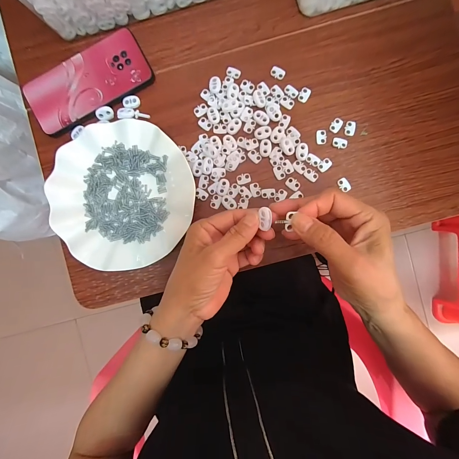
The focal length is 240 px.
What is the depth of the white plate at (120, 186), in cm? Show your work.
Opposite edges: (43, 189), (195, 189)
Physical span parallel to the image plane: about 19.6 cm
Span in pixels = 195 - 43 = 152 px
Depth = focal length * physical span / span in pixels = 240 * 19.6 / 152 = 30.9 cm
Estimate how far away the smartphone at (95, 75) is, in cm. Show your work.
Opposite edges: (32, 112), (142, 52)
Physical span parallel to the image plane: about 16.5 cm
Span in pixels = sqrt((142 - 32)^2 + (112 - 52)^2) = 125 px
Depth = focal length * physical span / span in pixels = 240 * 16.5 / 125 = 31.7 cm
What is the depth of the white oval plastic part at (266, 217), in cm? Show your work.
Opposite edges: (265, 206), (266, 231)
Physical span parallel to the image plane: about 2.3 cm
Span in pixels = sqrt((266 - 265)^2 + (231 - 206)^2) = 25 px
Depth = focal length * physical span / span in pixels = 240 * 2.3 / 25 = 22.1 cm
